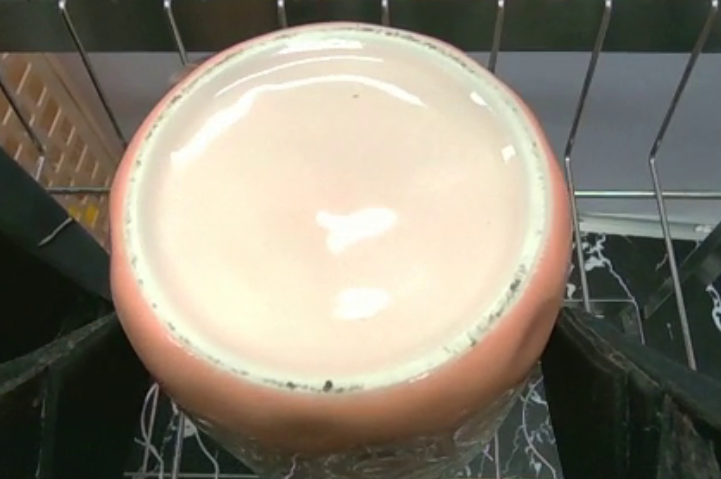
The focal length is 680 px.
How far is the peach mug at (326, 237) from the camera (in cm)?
11.4
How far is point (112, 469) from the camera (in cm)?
12.1
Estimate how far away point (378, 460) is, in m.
0.109
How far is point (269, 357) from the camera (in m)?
0.096
